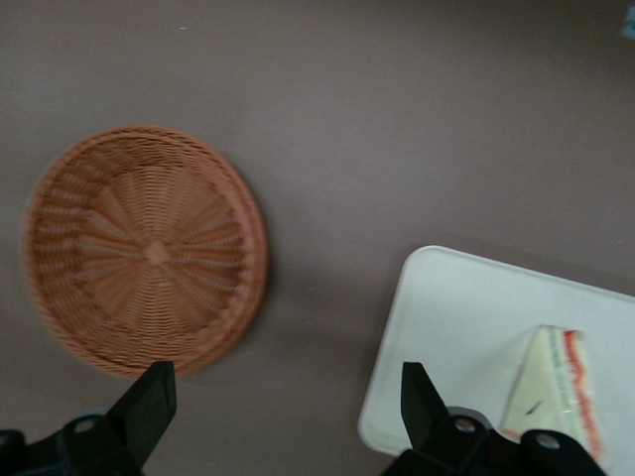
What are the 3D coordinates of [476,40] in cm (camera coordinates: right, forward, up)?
(18.0, 44.0, 23.4)

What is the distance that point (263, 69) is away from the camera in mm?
464

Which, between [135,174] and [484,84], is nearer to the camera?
[484,84]

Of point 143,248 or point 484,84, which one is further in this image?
point 143,248

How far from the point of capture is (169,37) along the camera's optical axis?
47.1 centimetres

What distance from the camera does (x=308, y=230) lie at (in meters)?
0.472

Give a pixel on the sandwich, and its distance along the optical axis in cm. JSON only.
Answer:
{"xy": [556, 390], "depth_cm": 41.2}

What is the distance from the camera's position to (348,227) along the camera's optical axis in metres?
0.468

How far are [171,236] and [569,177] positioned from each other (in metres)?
0.477

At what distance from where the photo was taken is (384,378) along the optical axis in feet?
1.556

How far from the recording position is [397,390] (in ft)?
1.556

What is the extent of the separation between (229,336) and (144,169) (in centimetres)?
23.1

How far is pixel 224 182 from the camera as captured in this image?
43.1 centimetres

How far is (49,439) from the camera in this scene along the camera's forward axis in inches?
4.14

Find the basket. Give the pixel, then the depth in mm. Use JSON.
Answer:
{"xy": [144, 248], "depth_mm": 477}

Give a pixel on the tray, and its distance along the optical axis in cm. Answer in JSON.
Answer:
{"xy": [467, 327], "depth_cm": 46.2}

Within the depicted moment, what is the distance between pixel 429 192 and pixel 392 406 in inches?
10.47

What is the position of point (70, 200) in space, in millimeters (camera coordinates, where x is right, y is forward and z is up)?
(-305, 467, 52)

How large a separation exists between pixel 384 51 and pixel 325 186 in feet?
0.567
